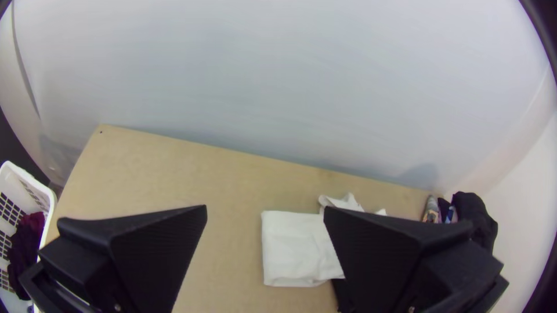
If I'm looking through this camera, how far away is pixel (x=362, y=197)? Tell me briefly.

46.2 centimeters from the camera.

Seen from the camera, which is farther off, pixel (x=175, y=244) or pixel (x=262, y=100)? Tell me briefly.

Pixel (x=262, y=100) is the more distant one.

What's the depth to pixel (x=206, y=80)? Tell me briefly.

Pixel (x=206, y=80) sits about 33.6 centimeters away.

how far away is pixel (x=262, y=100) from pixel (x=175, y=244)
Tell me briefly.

~34.0 centimeters

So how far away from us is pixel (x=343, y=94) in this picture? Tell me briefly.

Around 35.8 centimeters.

